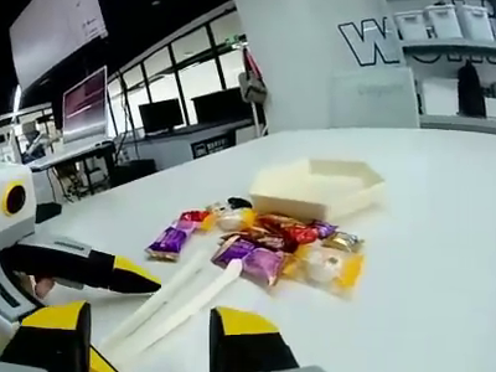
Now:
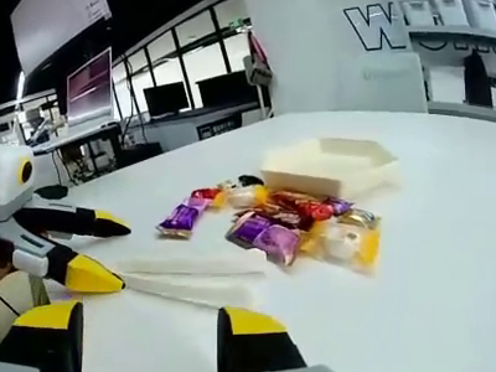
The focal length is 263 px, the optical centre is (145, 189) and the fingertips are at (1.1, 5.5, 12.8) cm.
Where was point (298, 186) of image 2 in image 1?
[284, 210]
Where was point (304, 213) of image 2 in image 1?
[288, 237]
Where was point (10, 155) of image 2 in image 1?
out of view
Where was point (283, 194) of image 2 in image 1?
[269, 217]
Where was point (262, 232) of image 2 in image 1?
[246, 255]
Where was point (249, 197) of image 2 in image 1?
[237, 220]
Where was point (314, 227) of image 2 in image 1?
[298, 250]
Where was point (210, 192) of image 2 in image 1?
[199, 215]
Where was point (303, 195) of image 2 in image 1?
[288, 218]
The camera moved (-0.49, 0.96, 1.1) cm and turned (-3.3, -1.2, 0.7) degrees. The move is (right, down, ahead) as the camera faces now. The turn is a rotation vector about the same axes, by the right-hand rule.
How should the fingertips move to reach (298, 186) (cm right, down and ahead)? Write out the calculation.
Same point in image 1: (284, 210)
Lens distortion: too large to triangulate
Depth ≈ 27.2 cm
Right of the camera ≈ 17.9 cm
Down from the camera ≈ -0.3 cm
From the fingertips = (right, down, depth) - fingertips = (17.9, -0.3, 27.2) - (1.1, 5.5, 12.8) = (16.8, -5.8, 14.4) cm
Between the fingers? no
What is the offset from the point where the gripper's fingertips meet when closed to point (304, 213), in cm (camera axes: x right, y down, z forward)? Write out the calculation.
Same point in image 1: (288, 237)
Lens distortion: too large to triangulate
Depth ≈ 22.2 cm
Right of the camera ≈ 15.4 cm
Down from the camera ≈ 2.4 cm
From the fingertips = (right, down, depth) - fingertips = (15.4, 2.4, 22.2) - (1.1, 5.5, 12.8) = (14.3, -3.1, 9.4) cm
Between the fingers? no
